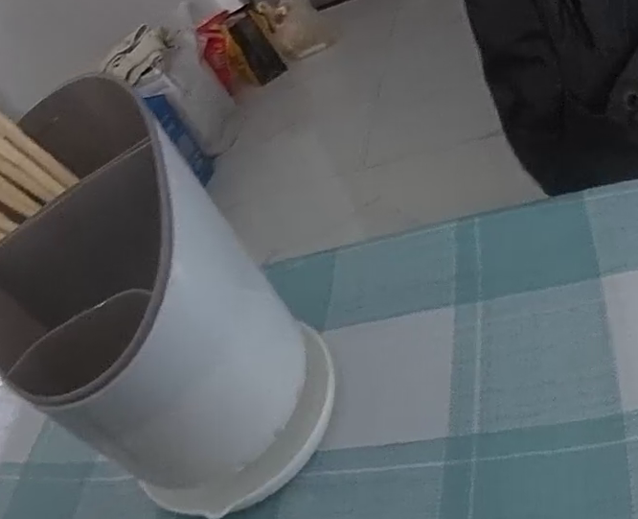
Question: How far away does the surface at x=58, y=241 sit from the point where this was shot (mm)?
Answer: I'd say 228 mm.

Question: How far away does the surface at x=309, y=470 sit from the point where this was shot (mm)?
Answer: I'd say 244 mm.

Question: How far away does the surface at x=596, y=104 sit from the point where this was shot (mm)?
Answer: I'd say 381 mm.

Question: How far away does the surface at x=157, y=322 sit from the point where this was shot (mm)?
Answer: I'd say 186 mm.

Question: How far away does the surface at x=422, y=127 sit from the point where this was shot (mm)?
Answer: I'd say 1269 mm.

